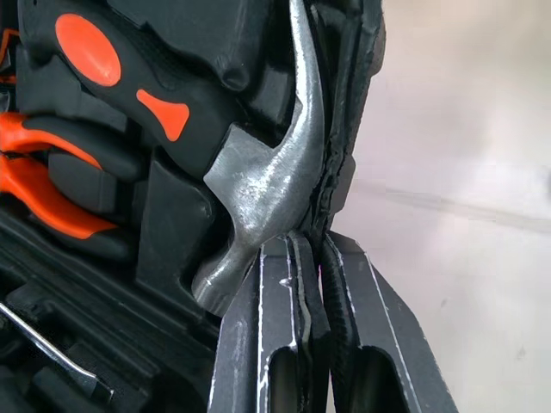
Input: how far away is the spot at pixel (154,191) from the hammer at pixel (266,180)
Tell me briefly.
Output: I'd say 42 millimeters.
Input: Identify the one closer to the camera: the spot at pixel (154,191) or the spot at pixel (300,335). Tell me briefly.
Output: The spot at pixel (300,335), I think.
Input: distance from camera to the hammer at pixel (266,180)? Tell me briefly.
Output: 94 millimeters, roughly.
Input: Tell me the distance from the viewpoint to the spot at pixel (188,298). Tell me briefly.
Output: 117 millimeters.
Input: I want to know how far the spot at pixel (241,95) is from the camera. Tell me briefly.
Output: Its depth is about 98 millimeters.
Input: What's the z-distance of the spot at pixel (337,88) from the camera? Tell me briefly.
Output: 86 millimeters.
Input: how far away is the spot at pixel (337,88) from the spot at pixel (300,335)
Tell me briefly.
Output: They're about 61 millimeters apart.
